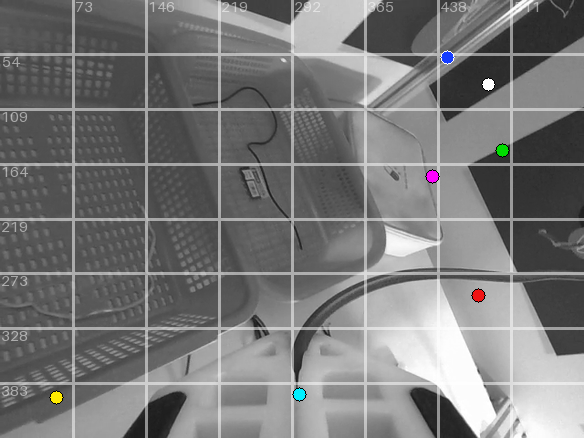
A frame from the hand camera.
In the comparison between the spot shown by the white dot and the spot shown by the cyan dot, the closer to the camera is the spot shown by the cyan dot.
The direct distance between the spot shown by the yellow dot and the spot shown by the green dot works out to 80.9 centimetres.
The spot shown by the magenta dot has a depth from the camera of 84.3 centimetres.
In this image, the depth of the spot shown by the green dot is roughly 72.9 centimetres.
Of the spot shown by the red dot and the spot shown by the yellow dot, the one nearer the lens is the spot shown by the yellow dot.
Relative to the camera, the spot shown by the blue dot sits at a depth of 75.9 centimetres.
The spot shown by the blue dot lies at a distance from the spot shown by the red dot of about 52.1 centimetres.
